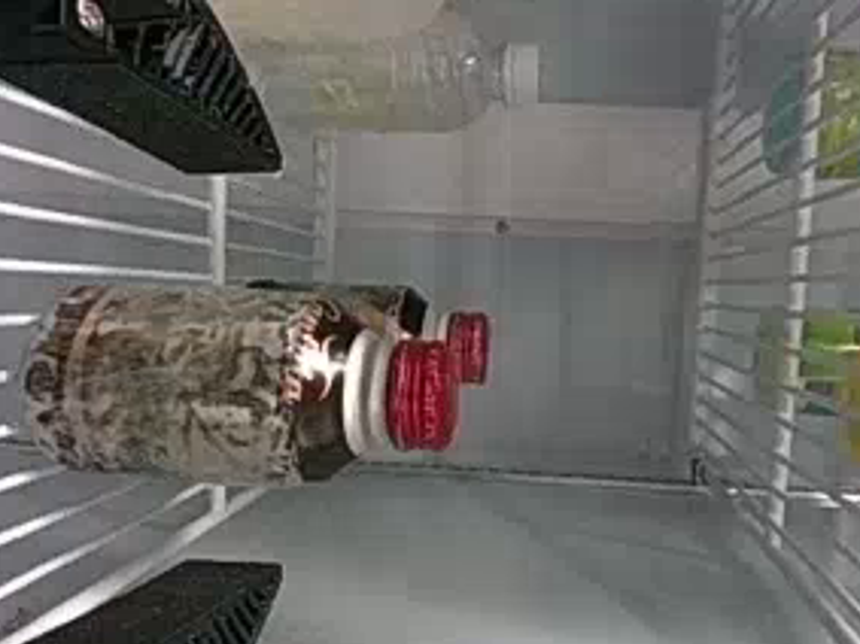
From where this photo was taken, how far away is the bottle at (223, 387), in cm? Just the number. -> 20
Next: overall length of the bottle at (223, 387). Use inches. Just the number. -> 5
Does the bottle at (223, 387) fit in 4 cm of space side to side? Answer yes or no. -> no
